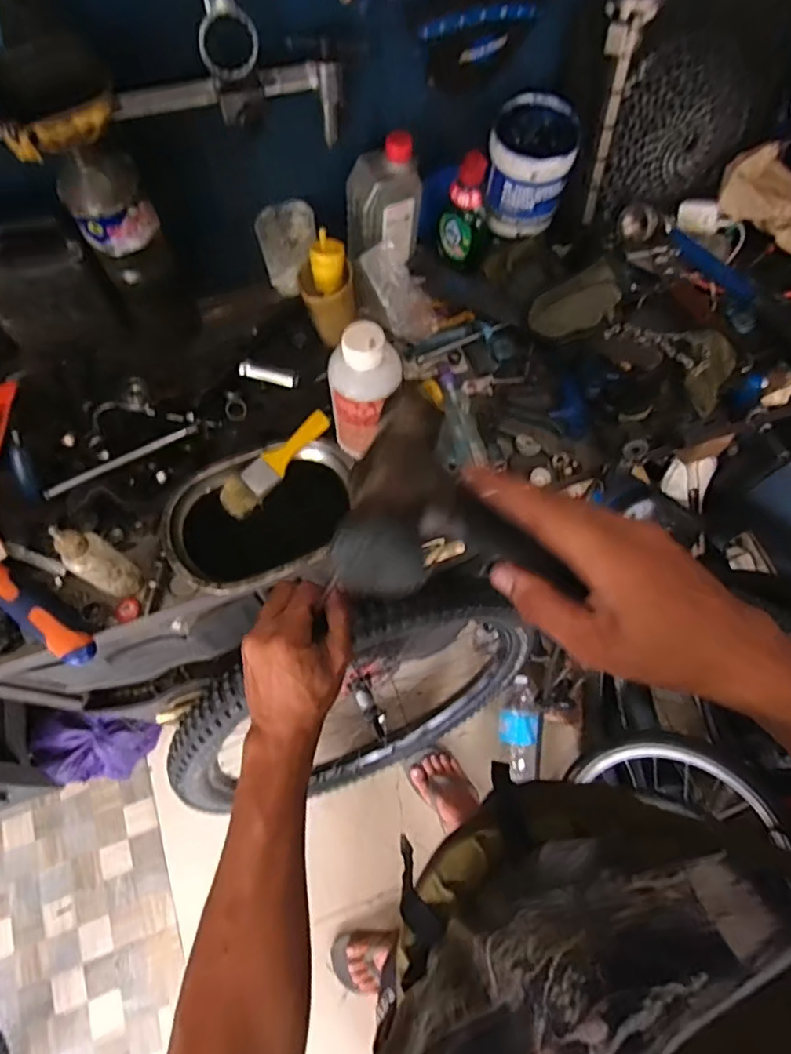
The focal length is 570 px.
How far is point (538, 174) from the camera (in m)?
0.654
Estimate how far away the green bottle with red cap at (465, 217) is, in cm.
72.5
